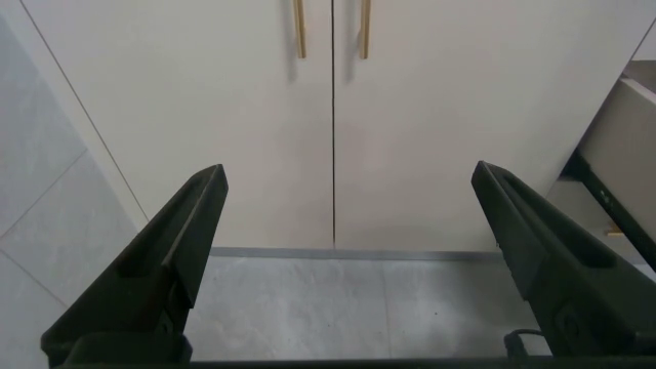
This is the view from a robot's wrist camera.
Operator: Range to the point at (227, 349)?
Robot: 27.2in
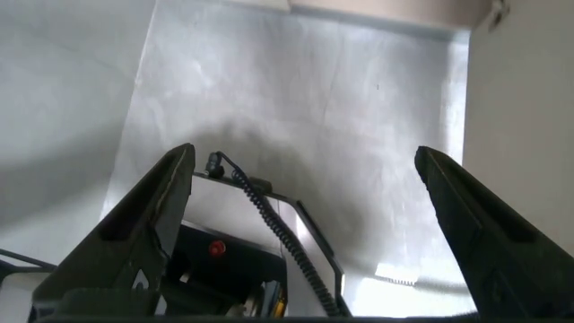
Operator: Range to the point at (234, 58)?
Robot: 31.7in
